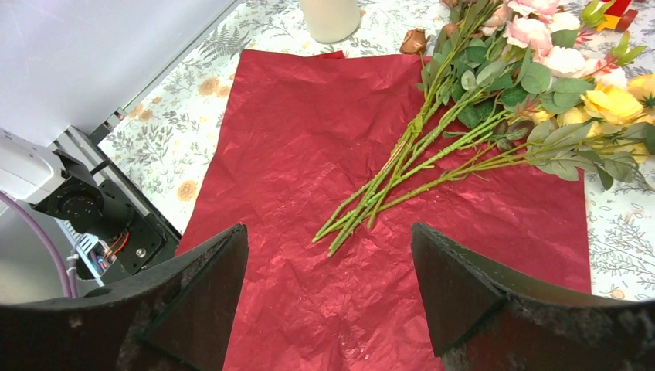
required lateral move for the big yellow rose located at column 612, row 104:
right
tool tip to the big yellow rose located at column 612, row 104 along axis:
23.1 centimetres
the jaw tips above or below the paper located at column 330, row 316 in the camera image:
above
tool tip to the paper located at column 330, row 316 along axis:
6.2 centimetres
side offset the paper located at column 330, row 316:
0.1 centimetres right
